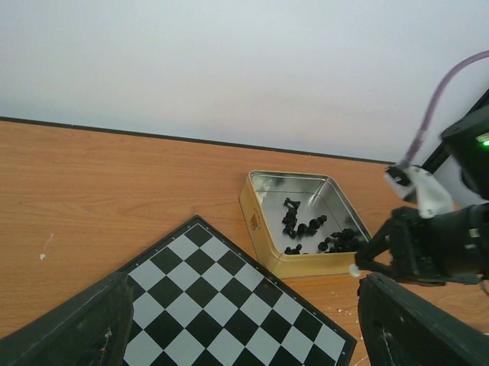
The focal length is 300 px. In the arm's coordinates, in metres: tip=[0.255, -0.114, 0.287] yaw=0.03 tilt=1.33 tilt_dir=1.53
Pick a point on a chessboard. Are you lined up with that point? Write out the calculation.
Chessboard: at (211, 308)
Where the gripper would land if lowered straight down: below the image
Gap right in the image ≈ 0.032 m
Gap up in the image ≈ 0.132 m
Image right, in the arm's axes = (cos(yaw), sin(yaw)) = (cos(0.03), sin(0.03)) = (1.000, 0.030)
Image up, in the arm's axes = (-sin(yaw), cos(yaw)) = (-0.030, 1.000)
Move = gap right × image right + gap up × image up = 0.032 × (1.000, 0.030) + 0.132 × (-0.030, 1.000) = (0.028, 0.133) m
Goal = tip + move = (0.255, -0.114) + (0.028, 0.133) = (0.283, 0.019) m
Length of the move = √(0.028² + 0.133²) = 0.136 m
Lined up (within 0.02 m)? 0.136 ≥ 0.02, so no
